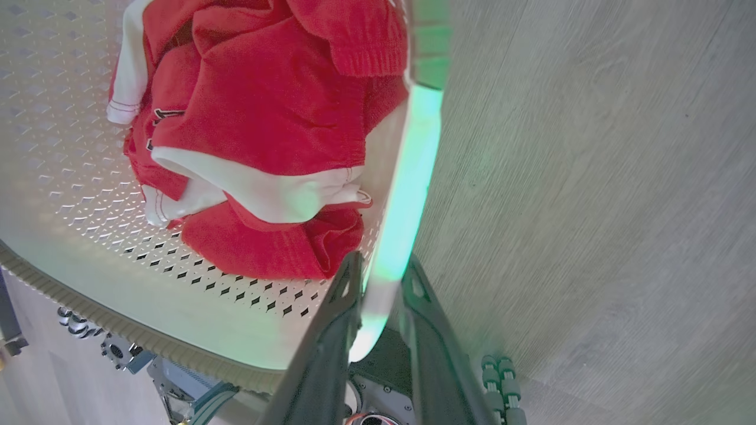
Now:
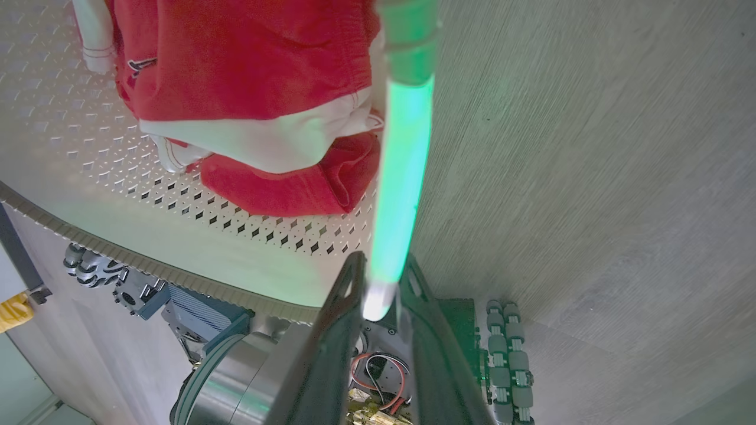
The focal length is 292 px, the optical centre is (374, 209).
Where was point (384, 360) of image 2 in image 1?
[378, 421]
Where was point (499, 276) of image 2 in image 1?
[492, 331]
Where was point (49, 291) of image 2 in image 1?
[26, 342]
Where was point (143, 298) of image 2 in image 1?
[131, 352]
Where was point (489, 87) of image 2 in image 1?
[474, 157]
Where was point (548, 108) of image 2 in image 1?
[526, 176]
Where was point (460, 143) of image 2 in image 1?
[450, 204]
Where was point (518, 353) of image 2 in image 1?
[516, 410]
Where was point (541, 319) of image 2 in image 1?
[536, 376]
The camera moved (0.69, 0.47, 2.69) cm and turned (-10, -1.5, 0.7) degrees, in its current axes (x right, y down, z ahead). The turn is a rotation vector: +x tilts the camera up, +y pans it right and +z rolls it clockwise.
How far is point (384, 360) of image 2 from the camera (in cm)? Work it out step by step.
Match in image 1: (378, 421)
Lens distortion: small
With the camera's turn undone = (378, 421) rotated by (10, 1.5, -0.7) degrees = (387, 351)
Shift in y = 351 - 360 = -9 px, too small to triangulate
Depth ≈ 37.8 cm
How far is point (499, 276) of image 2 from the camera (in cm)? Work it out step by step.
Match in image 1: (492, 331)
Lens distortion: small
With the camera's turn undone = (492, 331) rotated by (10, 1.5, -0.7) degrees = (495, 274)
Shift in x = 495 - 499 = -4 px, too small to triangulate
Depth ≈ 41.7 cm
